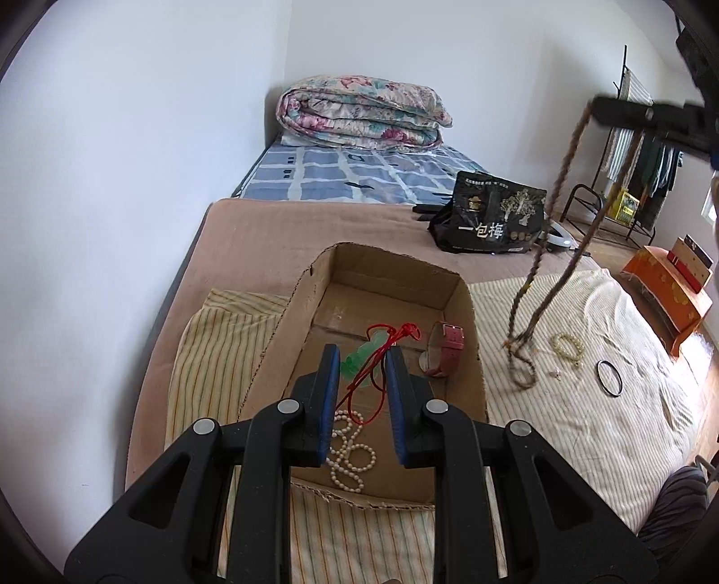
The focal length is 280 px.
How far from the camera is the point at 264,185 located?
66.3cm

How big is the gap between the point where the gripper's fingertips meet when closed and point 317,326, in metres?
0.175

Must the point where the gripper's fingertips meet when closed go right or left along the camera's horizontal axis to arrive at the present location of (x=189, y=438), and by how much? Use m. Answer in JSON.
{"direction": "left", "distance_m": 0.047}

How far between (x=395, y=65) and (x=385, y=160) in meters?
0.808

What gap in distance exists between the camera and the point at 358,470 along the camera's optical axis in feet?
0.613

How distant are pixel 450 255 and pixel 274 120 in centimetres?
111.3

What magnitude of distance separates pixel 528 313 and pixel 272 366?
1.229 ft

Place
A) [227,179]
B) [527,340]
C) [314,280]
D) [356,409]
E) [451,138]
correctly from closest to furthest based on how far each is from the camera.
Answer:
1. [356,409]
2. [314,280]
3. [527,340]
4. [227,179]
5. [451,138]

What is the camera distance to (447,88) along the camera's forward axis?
1.302 metres

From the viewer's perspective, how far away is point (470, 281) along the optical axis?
1.378ft

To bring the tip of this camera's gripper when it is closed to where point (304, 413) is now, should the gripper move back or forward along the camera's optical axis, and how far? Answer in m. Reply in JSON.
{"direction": "back", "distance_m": 0.056}

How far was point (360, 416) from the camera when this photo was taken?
225 mm

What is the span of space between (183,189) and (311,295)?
0.280 meters

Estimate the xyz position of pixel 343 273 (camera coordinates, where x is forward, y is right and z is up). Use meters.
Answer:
(0.352, -0.021, 0.013)

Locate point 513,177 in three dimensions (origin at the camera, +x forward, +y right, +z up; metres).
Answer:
(1.751, 1.159, 0.800)

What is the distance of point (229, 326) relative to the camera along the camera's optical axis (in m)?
0.286

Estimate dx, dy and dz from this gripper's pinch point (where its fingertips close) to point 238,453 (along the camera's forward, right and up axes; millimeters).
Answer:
(-69, -34, -13)

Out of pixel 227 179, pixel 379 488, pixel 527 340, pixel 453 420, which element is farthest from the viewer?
pixel 227 179

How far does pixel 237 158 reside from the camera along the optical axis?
62.5 cm

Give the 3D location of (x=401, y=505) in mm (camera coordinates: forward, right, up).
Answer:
(128, 25, -135)

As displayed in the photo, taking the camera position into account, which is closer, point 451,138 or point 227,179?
point 227,179

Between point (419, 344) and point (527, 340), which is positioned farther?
point (527, 340)

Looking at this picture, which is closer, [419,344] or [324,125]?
[419,344]

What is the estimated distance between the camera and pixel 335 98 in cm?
90.6

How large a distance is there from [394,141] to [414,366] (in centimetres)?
106.3

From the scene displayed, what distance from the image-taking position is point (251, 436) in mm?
61

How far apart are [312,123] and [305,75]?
0.570 metres
